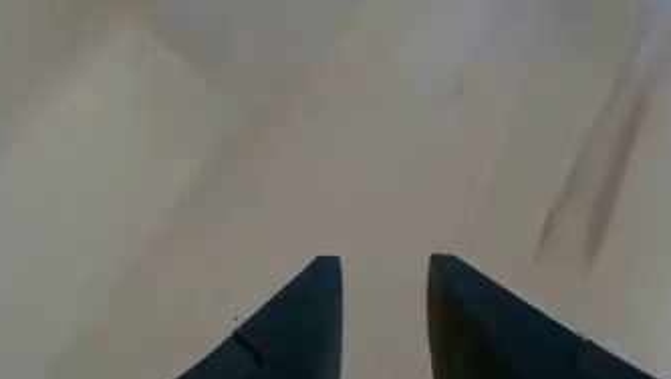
Need depth of pixel 168,321 from the camera. Answer: 170 mm.
camera distance: pixel 514,329 less than pixel 545,134? Answer yes or no. Answer: Yes.
Does pixel 323,97 sit beyond the 100 mm mark from the camera? Answer yes or no. Answer: Yes.
How far is pixel 168,309 from where the picture was taken? Answer: 171 mm.
For this image, determine the depth of pixel 601,283. Answer: 210 mm.
Estimate depth: pixel 254,113. Answer: 194 mm.
